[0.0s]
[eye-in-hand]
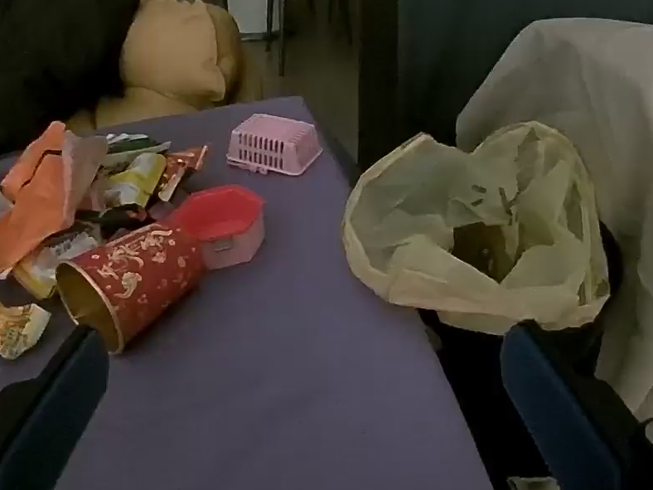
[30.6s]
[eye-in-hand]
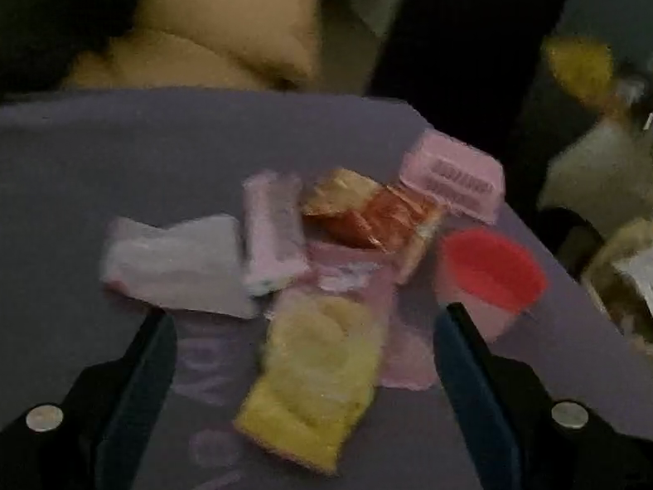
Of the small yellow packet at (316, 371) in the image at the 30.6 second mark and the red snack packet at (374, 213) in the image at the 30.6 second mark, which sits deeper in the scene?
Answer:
The red snack packet is deeper.
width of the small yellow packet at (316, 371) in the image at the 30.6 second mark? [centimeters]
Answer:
5.3cm or so.
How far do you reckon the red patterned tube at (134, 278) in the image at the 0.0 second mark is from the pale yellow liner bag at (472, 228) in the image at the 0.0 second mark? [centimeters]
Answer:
approx 26.2cm
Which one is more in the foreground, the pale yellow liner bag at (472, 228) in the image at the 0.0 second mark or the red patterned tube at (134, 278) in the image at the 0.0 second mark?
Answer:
The red patterned tube is the nearer one.
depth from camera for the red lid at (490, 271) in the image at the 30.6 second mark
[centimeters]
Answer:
I'd say 28.2cm.
